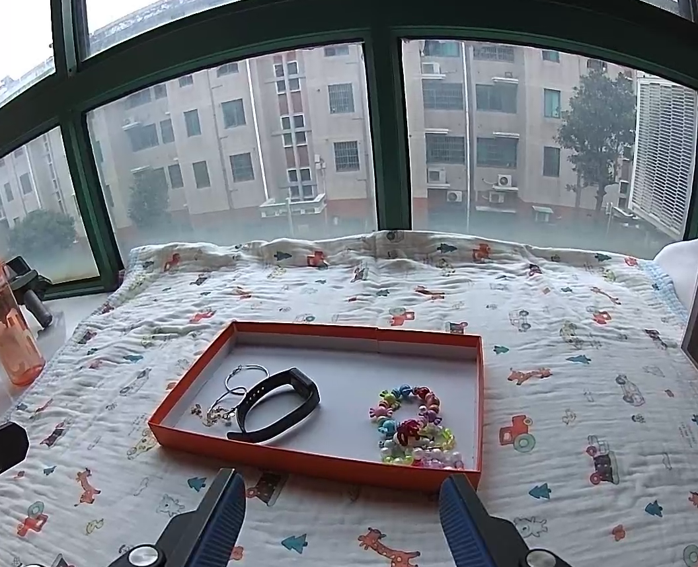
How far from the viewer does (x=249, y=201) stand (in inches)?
28.84

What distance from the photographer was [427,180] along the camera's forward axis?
2.199 ft

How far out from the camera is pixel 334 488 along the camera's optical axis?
0.957 ft

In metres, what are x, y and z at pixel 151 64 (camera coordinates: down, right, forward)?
(-0.415, -0.340, 0.595)

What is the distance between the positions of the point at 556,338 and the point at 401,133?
0.39 meters

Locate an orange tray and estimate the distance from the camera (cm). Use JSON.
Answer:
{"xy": [311, 459], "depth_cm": 29.1}

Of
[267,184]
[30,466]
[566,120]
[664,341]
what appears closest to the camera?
[30,466]

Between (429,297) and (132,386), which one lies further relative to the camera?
(429,297)

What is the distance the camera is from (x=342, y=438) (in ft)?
1.12

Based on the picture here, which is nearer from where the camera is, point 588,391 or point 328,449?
point 328,449

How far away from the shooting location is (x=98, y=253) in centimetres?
76.6

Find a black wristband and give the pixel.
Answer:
(279, 404)

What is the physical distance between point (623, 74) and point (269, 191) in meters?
0.68

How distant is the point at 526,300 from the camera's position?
539mm

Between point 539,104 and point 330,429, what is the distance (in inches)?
23.62

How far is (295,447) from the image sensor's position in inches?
13.22

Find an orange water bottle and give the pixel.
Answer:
(2, 323)

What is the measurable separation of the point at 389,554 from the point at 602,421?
0.24 m

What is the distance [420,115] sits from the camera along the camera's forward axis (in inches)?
24.61

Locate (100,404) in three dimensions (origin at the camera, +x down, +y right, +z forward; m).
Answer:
(0.133, -0.303, 0.410)
